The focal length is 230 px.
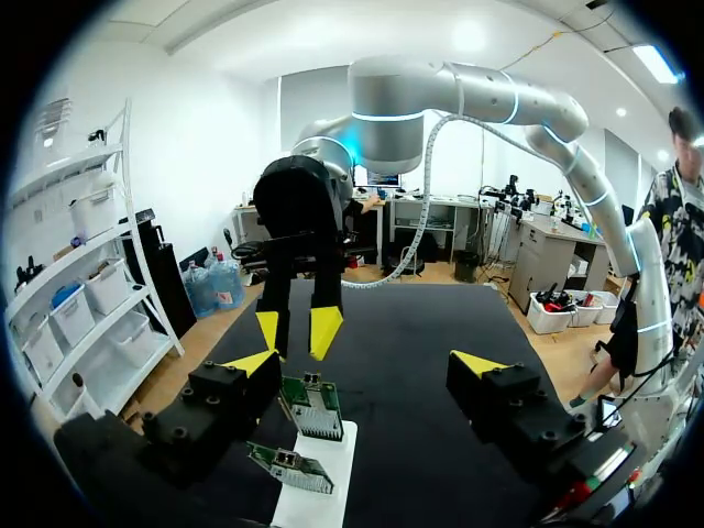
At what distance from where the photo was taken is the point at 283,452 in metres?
0.124

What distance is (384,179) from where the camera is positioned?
2500 mm

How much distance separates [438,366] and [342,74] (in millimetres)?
3311

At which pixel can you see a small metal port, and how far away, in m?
(310,384), 0.189 m

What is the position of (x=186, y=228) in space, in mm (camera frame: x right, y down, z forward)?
(-1798, -417, 1833)

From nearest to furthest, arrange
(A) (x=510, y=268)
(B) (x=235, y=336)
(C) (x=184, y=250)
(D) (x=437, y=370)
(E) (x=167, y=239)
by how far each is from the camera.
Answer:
(D) (x=437, y=370)
(B) (x=235, y=336)
(E) (x=167, y=239)
(C) (x=184, y=250)
(A) (x=510, y=268)

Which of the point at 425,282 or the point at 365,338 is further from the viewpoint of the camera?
the point at 425,282

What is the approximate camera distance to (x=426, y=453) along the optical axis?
0.751 feet

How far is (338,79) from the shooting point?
7.435 feet

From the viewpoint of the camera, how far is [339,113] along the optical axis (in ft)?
8.150

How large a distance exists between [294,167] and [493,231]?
9.366 ft

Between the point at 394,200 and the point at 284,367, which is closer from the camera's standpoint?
the point at 284,367

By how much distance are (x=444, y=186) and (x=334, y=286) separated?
9.441ft

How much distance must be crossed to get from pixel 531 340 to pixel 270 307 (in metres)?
1.835

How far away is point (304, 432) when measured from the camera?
0.243 meters

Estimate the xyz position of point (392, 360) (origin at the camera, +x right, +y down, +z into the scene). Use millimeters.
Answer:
(53, 167, 399)

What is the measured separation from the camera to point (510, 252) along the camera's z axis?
6.867ft

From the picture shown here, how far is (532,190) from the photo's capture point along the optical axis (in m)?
1.598
